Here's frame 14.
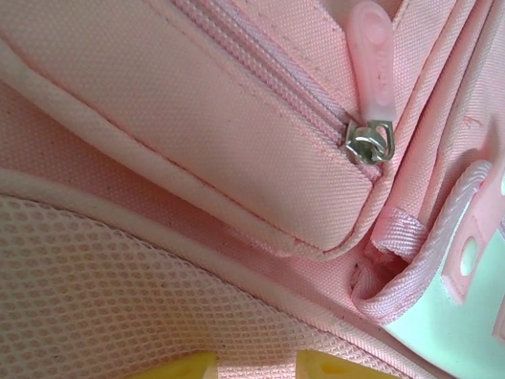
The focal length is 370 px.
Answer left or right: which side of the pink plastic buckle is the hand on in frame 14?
left
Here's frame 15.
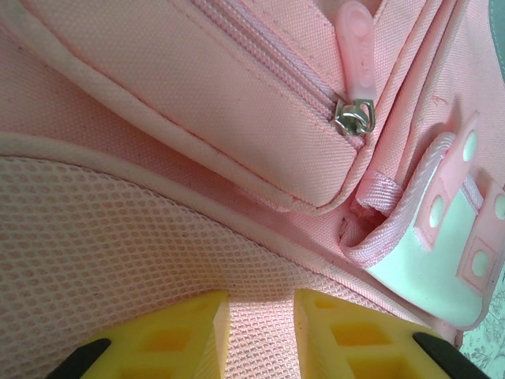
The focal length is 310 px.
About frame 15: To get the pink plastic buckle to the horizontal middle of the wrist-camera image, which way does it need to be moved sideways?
left
